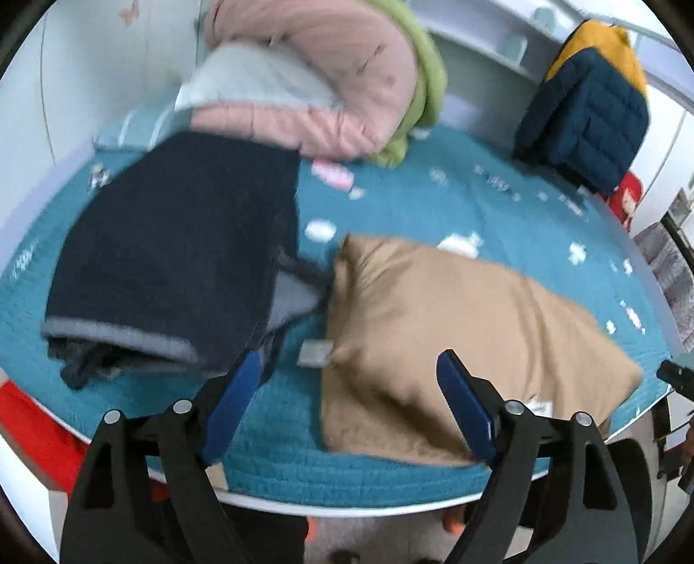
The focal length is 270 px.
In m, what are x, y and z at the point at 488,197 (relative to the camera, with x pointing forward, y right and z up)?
(0.615, 0.368, 0.220)

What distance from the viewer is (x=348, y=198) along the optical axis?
18.61 inches

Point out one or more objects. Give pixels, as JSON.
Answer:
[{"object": "puffer jacket", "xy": [586, 103]}]

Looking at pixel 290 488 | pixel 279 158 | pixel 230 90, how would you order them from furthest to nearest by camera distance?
1. pixel 230 90
2. pixel 279 158
3. pixel 290 488

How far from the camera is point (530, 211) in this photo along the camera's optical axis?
0.644m

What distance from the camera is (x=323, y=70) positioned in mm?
421

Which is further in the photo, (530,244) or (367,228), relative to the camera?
(530,244)

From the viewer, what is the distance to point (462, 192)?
0.592 metres

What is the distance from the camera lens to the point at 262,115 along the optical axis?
0.444 m

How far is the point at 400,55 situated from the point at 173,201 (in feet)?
1.652

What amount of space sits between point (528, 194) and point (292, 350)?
876 millimetres

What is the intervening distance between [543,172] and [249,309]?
140.7 cm

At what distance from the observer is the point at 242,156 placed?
0.281 m

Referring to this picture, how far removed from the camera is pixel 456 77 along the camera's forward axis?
818mm

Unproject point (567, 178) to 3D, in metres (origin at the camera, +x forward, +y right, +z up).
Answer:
(0.834, 0.977, 0.459)

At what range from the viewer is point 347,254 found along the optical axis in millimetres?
323

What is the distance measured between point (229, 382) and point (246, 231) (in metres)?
0.188

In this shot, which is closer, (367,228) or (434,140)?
(367,228)
